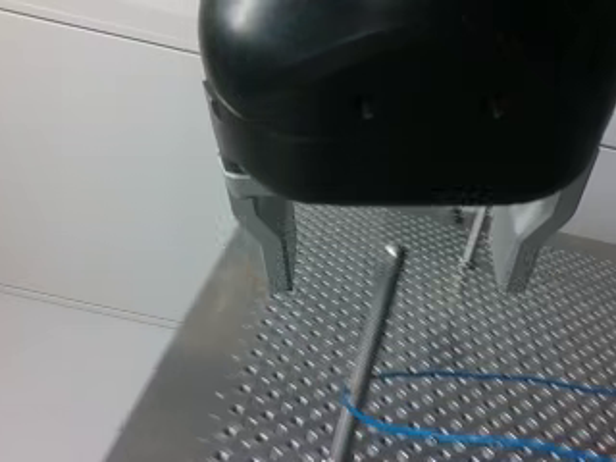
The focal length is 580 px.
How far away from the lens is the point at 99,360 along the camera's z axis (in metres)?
1.371

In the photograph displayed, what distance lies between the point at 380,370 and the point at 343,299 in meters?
0.099

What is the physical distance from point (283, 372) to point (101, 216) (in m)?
1.082

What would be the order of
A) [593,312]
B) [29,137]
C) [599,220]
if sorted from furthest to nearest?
[29,137]
[599,220]
[593,312]

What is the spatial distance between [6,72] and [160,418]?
1.129 meters

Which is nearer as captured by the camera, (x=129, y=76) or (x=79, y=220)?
(x=129, y=76)

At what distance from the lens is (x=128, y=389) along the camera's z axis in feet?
4.298

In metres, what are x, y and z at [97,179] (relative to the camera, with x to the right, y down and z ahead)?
(-0.469, -0.113, 1.357)

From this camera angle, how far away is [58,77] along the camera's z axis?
4.131 feet

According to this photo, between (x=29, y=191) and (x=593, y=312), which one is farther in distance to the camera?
(x=29, y=191)

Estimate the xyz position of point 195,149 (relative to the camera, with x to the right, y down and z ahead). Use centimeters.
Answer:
(-24.2, -17.6, 129.3)

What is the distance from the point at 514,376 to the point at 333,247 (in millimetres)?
229

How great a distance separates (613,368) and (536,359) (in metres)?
0.075

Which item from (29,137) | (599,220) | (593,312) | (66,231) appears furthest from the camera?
(66,231)

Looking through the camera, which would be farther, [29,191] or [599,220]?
[29,191]

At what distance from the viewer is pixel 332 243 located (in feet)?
2.040

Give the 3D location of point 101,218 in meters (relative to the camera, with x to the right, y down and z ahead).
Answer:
(-0.477, -0.028, 1.402)

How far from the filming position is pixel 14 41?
48.68 inches

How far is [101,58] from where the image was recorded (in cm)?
123.0

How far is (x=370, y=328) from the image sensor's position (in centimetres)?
30.6

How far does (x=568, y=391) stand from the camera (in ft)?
1.519

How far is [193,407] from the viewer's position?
38.5cm

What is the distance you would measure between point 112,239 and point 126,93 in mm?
359
